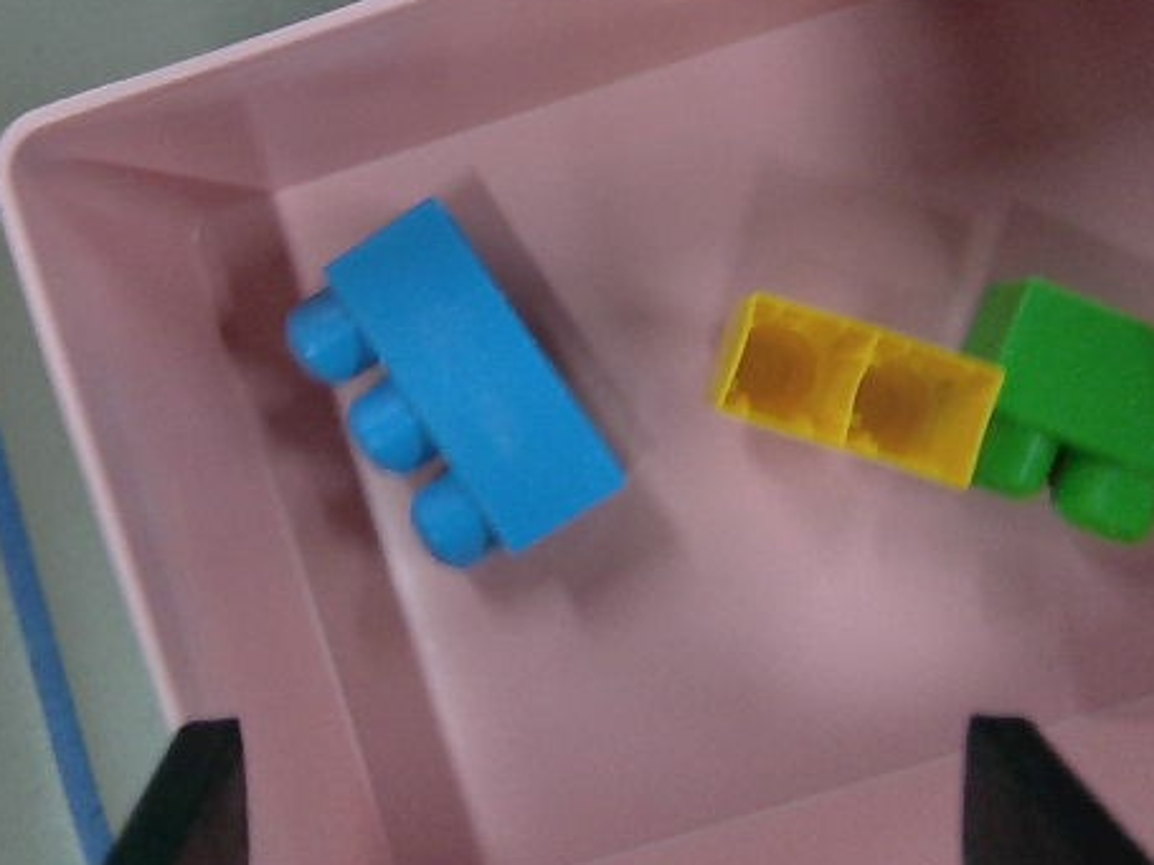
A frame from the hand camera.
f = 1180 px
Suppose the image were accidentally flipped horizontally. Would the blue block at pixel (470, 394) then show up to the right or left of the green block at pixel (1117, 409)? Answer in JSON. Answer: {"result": "right"}
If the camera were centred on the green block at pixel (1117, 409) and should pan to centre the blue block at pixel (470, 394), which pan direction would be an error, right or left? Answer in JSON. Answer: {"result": "right"}
